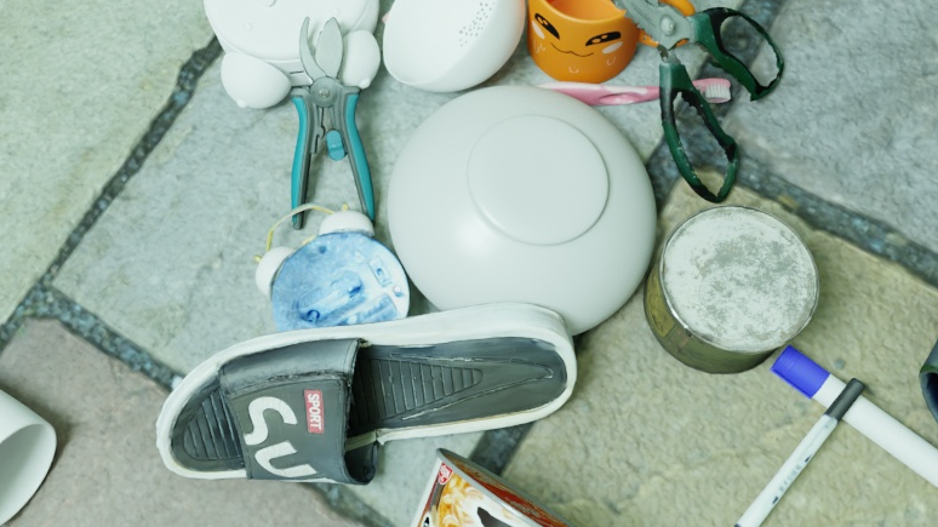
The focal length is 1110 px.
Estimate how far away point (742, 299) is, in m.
0.645
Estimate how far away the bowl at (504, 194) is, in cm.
71.2
